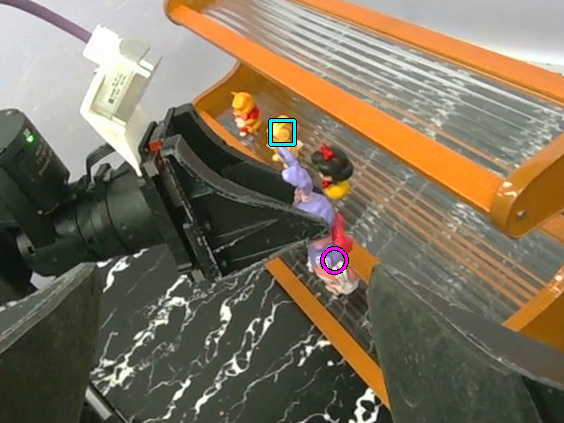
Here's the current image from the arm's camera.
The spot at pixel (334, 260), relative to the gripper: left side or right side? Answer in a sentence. From the hand's current position, the spot at pixel (334, 260) is to the right.
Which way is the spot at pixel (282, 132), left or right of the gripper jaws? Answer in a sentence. Relative to my fingers, the spot at pixel (282, 132) is on my right.
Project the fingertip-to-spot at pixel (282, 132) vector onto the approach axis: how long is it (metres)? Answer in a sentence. Along where the gripper points, the separation between its tips and the spot at pixel (282, 132) is 0.328 metres.
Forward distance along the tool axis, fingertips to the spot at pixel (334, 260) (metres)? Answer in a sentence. The along-axis distance from the fingertips to the spot at pixel (334, 260) works out to 0.129 metres.
